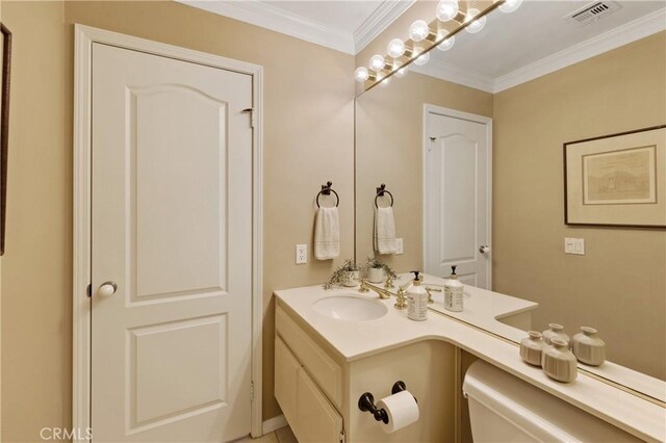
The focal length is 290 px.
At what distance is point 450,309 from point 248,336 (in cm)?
112

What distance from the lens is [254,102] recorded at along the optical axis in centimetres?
165

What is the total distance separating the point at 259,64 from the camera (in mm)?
1678

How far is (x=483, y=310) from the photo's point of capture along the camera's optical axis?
3.85 ft

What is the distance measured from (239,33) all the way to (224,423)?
2208 mm

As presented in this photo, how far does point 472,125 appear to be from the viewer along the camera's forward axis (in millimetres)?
1219

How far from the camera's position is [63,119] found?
4.16 ft

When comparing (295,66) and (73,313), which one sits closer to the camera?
(73,313)

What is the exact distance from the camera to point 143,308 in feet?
4.71

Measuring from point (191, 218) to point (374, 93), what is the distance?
1.33m

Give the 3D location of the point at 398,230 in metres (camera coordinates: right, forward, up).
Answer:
(0.38, 1.67, -0.05)

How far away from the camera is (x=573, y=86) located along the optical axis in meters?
0.87

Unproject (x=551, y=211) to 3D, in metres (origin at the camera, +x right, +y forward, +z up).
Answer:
(0.72, 0.95, 0.03)

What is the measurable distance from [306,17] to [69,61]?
123 cm

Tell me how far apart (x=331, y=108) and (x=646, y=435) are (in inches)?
74.5

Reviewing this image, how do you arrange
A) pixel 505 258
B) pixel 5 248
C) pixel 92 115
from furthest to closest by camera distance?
1. pixel 92 115
2. pixel 505 258
3. pixel 5 248

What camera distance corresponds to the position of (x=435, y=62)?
4.61ft

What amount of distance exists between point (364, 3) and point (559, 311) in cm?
178

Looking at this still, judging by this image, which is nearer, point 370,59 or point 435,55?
point 435,55

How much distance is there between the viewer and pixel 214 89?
156 centimetres

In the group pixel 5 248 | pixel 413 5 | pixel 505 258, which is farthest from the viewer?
pixel 413 5

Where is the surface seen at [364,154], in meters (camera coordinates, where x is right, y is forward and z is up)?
(0.21, 1.90, 0.45)

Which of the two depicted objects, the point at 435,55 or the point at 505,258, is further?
the point at 435,55
